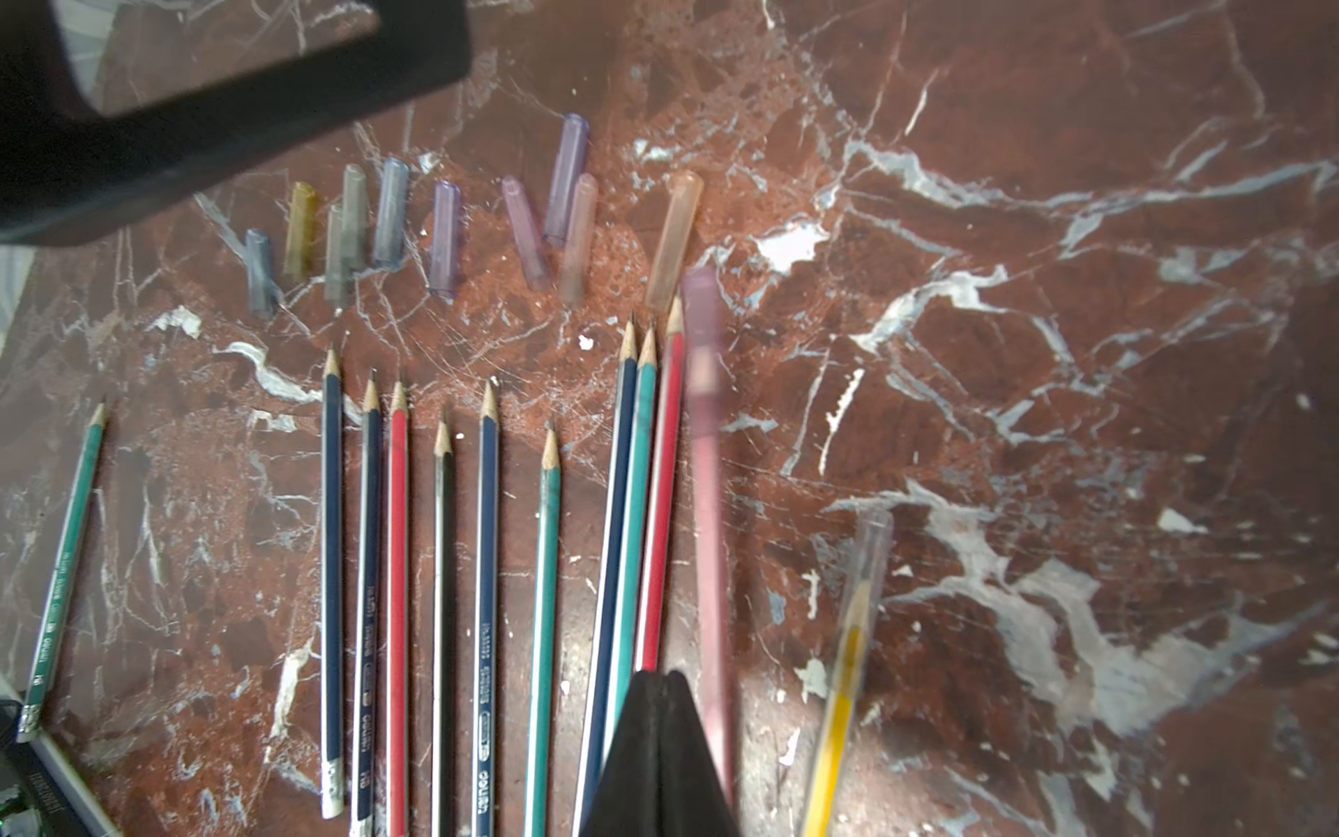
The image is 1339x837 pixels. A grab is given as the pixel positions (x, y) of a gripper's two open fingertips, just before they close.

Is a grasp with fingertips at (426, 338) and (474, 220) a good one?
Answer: No

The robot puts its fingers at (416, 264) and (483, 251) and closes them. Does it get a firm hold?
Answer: Yes

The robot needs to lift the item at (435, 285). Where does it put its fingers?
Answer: [[421, 249], [482, 233]]

